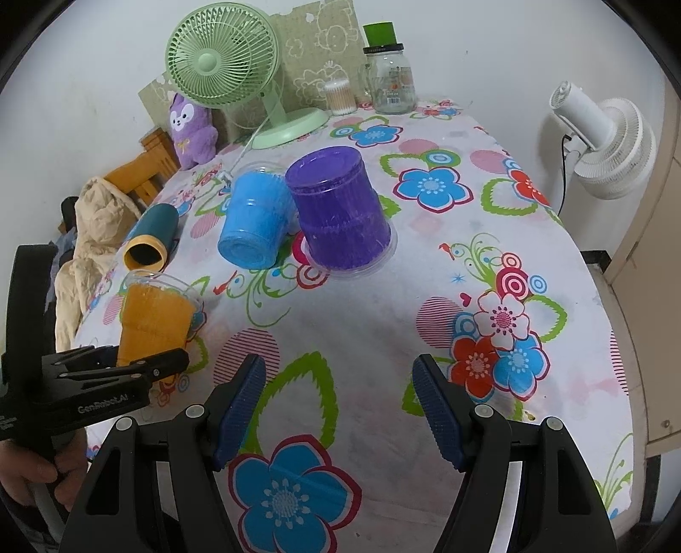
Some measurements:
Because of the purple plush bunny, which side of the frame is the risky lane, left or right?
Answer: Left
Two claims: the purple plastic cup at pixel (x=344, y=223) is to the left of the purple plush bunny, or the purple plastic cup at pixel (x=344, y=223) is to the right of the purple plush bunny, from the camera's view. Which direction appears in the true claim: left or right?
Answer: Right
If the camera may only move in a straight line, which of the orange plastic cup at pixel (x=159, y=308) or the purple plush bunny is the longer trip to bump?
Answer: The purple plush bunny
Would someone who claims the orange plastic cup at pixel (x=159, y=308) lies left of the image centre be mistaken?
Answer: No
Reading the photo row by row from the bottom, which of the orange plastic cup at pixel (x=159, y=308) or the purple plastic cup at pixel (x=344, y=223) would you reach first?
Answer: The orange plastic cup
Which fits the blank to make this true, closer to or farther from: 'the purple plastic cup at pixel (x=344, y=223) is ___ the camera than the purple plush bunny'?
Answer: Closer to
